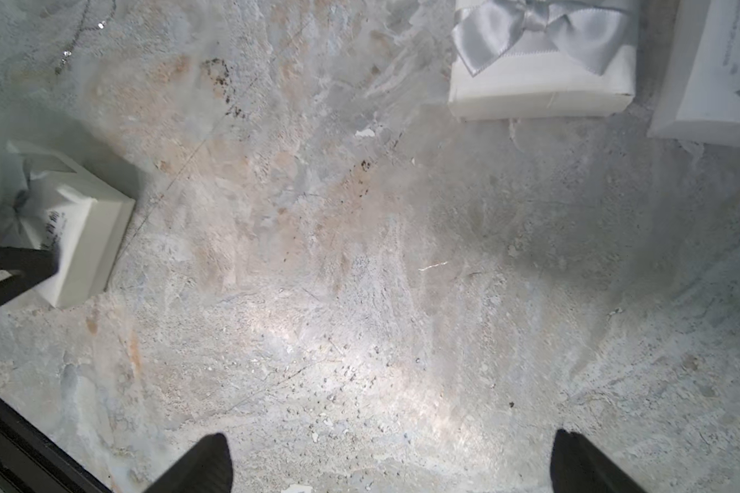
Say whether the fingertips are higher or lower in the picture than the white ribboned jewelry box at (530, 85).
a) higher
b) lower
b)
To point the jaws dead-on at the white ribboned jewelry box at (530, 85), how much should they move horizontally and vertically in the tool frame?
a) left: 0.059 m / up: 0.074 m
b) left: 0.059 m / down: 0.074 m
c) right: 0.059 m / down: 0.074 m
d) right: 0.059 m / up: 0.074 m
d)
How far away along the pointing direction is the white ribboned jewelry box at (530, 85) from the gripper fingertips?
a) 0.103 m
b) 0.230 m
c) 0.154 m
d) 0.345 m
a)
